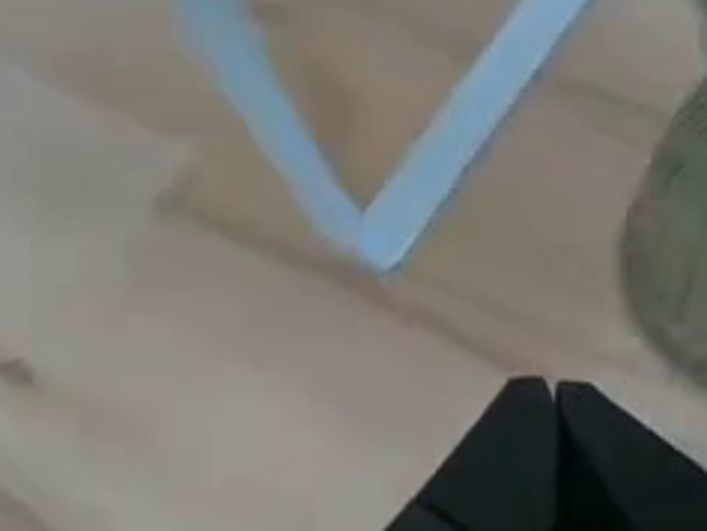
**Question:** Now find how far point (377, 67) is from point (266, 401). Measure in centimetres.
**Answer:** Close to 9.5 centimetres.

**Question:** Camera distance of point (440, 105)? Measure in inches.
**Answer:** 9.6 inches or so.

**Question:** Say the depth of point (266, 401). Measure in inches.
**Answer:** The depth is 8.7 inches.

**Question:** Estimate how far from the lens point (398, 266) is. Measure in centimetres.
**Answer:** Roughly 22.5 centimetres.

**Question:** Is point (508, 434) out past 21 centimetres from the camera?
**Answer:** no

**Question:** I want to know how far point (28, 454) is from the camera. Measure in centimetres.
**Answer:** It's 23.5 centimetres away.

